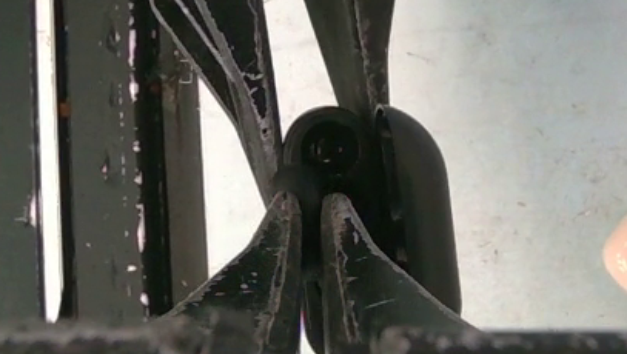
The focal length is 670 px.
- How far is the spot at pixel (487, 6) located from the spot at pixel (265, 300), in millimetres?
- around 268 millimetres
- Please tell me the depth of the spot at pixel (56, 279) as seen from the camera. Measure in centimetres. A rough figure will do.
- around 36 centimetres
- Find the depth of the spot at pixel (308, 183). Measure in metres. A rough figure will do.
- around 0.16 metres
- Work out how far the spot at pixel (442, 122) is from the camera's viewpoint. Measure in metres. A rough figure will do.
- around 0.32 metres
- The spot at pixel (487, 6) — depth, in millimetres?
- around 320 millimetres
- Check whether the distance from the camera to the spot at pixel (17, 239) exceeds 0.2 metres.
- yes
